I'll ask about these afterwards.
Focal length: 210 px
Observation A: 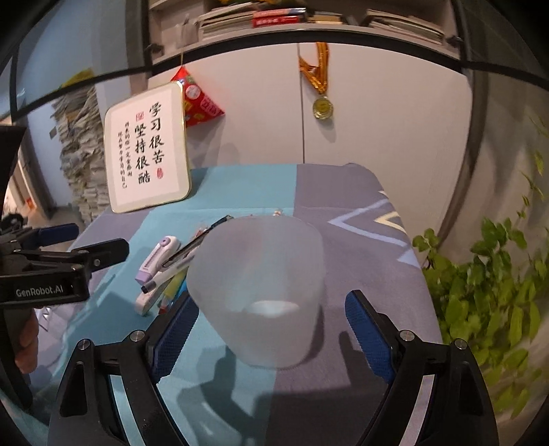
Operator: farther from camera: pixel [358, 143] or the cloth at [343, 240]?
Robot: pixel [358, 143]
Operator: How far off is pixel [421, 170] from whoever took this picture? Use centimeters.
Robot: 51.3 centimetres
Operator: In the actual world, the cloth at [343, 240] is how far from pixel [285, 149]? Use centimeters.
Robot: 43.6 centimetres
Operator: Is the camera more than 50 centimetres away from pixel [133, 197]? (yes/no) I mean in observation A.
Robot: no
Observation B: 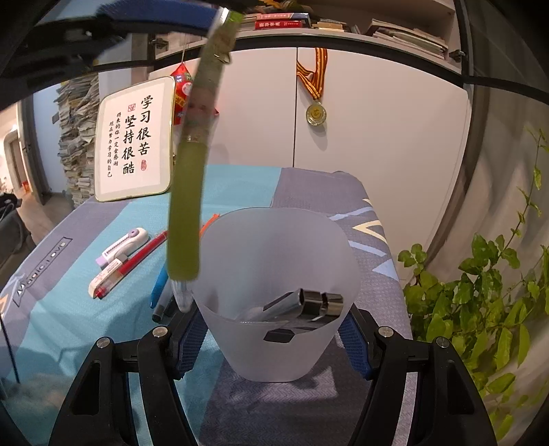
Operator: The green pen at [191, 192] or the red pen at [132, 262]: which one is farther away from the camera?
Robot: the red pen
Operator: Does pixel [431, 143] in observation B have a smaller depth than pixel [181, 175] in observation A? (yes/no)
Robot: no
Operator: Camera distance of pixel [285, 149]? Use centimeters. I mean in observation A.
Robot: 59.3 centimetres
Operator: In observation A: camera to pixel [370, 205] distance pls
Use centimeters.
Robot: 29.5 centimetres
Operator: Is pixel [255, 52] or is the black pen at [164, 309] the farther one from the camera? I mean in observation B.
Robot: pixel [255, 52]
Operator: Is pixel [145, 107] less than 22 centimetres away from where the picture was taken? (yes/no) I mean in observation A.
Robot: no
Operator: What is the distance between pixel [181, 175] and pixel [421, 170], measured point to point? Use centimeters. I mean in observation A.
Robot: 65.1 centimetres
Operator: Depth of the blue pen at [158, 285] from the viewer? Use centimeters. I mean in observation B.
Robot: 17.6 centimetres
